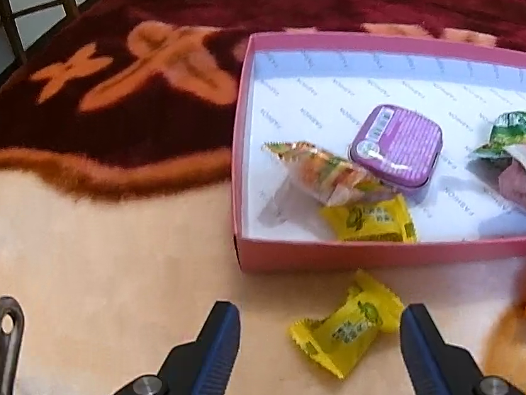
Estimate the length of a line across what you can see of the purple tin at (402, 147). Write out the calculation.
Actual span ≈ 4.9 cm
Endpoints: (362, 125), (435, 166)
Apparent span = √((435 − 362)² + (166 − 125)²) = 84 px
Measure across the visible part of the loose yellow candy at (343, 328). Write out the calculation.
Actual span ≈ 4.7 cm
Endpoints: (309, 360), (387, 288)
Apparent span = √((387 − 309)² + (360 − 288)²) = 106 px
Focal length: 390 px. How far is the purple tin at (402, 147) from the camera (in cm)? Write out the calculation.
Depth = focal length × actual span ÷ apparent span = 390 × 4.9 ÷ 84 = 22.8 cm
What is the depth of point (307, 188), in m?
0.192
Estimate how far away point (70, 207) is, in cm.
20.2
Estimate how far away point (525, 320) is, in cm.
17.6
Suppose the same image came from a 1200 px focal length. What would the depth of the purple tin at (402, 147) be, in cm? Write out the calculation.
Depth = focal length × actual span ÷ apparent span = 1200 × 4.9 ÷ 84 = 70.0 cm
